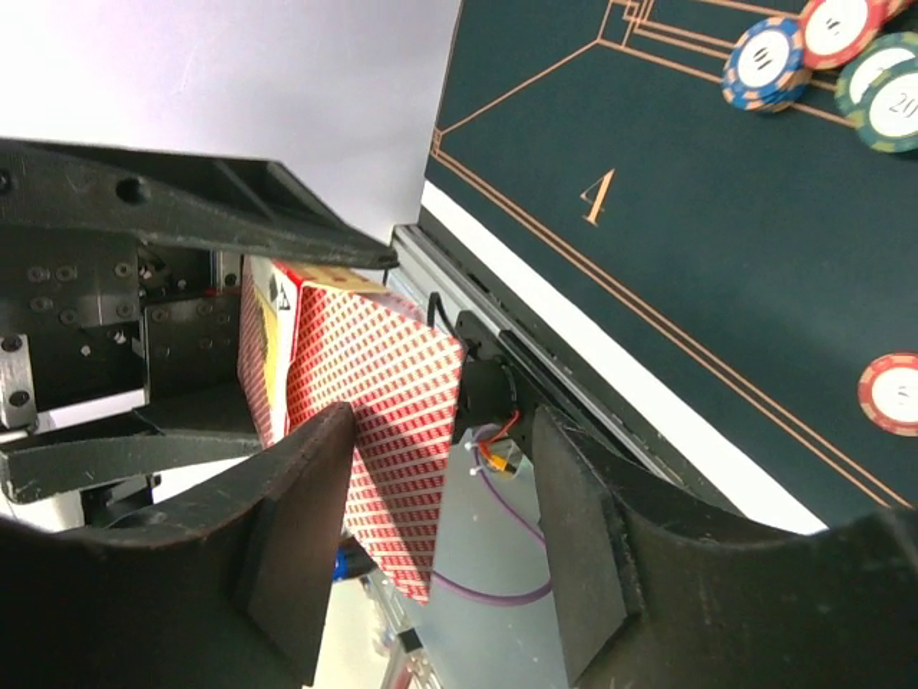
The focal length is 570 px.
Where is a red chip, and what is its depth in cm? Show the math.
Pixel: (887, 388)
Endpoints: (887, 355), (887, 431)
Span in pixels = 431 − 355 = 76 px
True span ≈ 3.8 cm
Depth = focal length × true span / span in pixels = 570 × 3.8 / 76 = 28.5 cm
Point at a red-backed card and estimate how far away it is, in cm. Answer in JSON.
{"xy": [320, 345], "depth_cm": 16.2}
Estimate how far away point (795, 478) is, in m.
0.33
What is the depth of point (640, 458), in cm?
43.6
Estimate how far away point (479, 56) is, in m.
0.55
